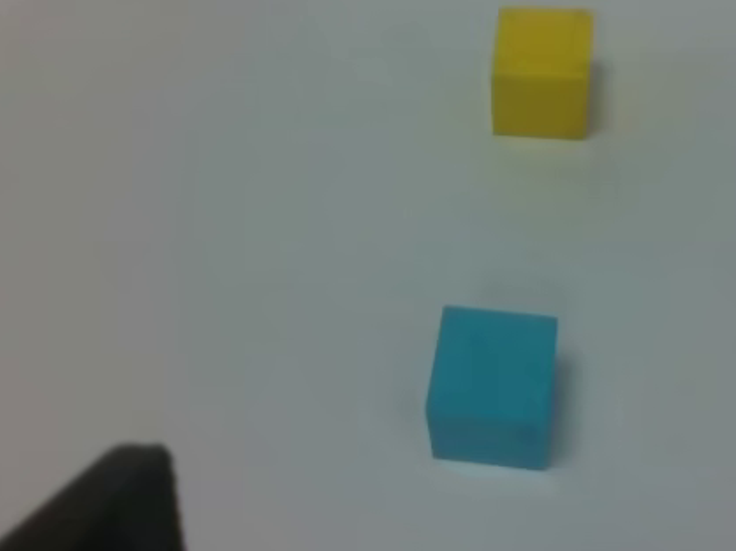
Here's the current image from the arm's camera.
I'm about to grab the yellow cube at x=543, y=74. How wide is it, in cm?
Probably around 3.9cm.

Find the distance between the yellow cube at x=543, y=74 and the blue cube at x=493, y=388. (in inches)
approx 5.7in

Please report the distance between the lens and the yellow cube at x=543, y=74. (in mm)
About 428mm.

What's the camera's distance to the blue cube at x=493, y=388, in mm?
341mm, roughly.

